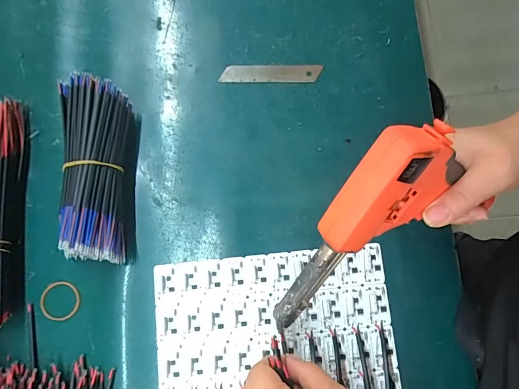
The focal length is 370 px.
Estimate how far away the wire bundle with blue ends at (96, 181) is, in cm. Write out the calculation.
Edges: (96, 76), (94, 261)
Actual span ≈ 15.5 cm
Span in pixels = √((96 − 94)² + (261 − 76)²) = 185 px
Distance = focal length × actual span / span in pixels = 370 × 15.5 / 185 = 31.0 cm
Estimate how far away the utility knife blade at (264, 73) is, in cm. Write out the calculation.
Edges: (220, 74), (320, 74)
Actual span ≈ 9.5 cm
Span in pixels = 320 − 220 = 100 px
Distance = focal length × actual span / span in pixels = 370 × 9.5 / 100 = 35.1 cm
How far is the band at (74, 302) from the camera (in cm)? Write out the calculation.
Edges: (38, 301), (81, 301)
Actual span ≈ 3.6 cm
Span in pixels = 81 − 38 = 43 px
Distance = focal length × actual span / span in pixels = 370 × 3.6 / 43 = 31.0 cm
